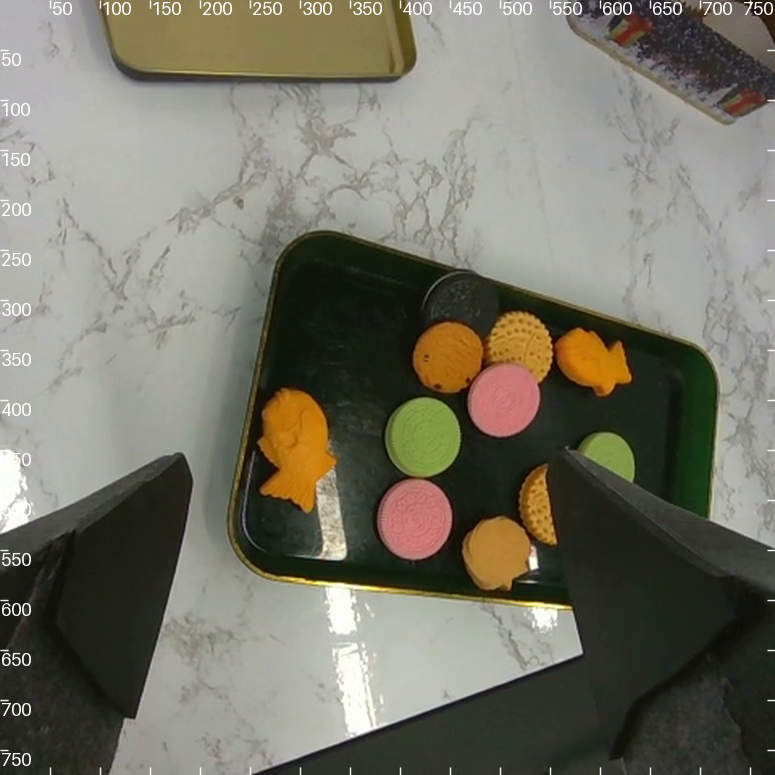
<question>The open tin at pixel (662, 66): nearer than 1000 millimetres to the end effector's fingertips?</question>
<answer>yep</answer>
